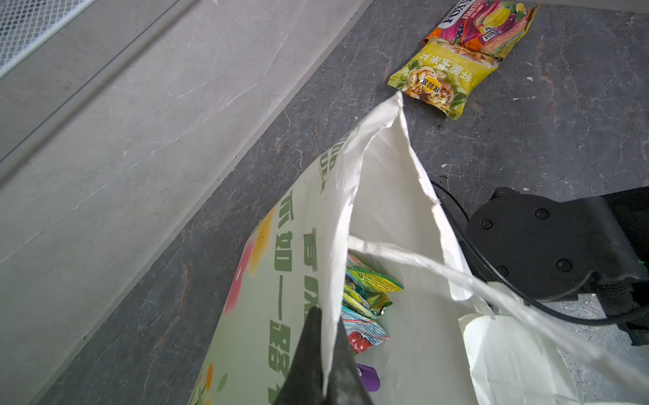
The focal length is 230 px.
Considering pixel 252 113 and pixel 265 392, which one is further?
pixel 252 113

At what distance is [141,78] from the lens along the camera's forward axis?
0.321 m

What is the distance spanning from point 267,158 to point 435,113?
31.7 cm

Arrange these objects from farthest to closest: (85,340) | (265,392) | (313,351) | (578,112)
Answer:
(85,340) → (578,112) → (265,392) → (313,351)

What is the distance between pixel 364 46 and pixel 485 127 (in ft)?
1.014

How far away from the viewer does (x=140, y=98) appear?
33.0cm

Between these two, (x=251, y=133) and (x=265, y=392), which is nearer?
(x=265, y=392)

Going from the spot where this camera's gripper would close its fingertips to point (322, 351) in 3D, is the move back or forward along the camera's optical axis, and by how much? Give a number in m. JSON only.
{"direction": "back", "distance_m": 0.028}

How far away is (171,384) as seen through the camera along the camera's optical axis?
1.069ft

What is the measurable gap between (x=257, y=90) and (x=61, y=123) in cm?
29.4

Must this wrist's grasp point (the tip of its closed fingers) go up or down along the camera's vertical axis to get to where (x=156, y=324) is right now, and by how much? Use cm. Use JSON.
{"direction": "down", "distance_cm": 15.2}

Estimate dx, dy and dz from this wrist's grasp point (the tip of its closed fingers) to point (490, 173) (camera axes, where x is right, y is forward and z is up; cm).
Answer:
(24.3, 23.7, 7.5)

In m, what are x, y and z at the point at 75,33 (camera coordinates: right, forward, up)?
(-0.285, 0.259, 0.168)

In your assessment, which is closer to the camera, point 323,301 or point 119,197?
point 323,301

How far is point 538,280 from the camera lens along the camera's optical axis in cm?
13.2

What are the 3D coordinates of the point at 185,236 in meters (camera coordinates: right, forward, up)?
(-0.260, 0.426, -0.078)

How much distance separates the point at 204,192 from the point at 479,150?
0.495m

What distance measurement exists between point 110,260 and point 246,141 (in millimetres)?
308

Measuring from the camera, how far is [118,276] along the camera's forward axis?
414 mm

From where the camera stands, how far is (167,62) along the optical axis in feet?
1.102

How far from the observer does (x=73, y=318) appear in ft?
1.260

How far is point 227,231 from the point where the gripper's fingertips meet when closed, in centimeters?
35.7

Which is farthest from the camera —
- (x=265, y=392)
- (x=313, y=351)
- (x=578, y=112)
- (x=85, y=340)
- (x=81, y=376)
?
(x=85, y=340)

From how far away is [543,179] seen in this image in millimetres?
310

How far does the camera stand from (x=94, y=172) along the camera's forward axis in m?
0.326

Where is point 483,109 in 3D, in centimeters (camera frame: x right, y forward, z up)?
(26.3, 37.5, 12.6)

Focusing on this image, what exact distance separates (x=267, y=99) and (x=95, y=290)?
456 mm
